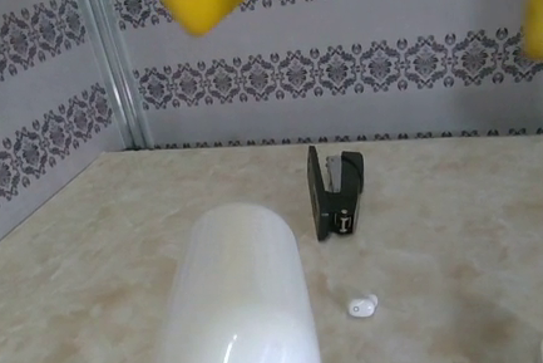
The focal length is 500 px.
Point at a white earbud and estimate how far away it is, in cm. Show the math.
Pixel: (360, 308)
Endpoints: (347, 311), (378, 303)
Apparent size = sqrt((378 - 347)**2 + (311 - 303)**2) = 32 px
Real size ~ 2.4 cm
Distance from the camera = focal length * real size / apparent size = 500 * 2.4 / 32 = 37.5 cm
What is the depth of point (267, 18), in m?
0.695
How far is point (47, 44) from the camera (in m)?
0.690
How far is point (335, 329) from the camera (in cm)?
38.4
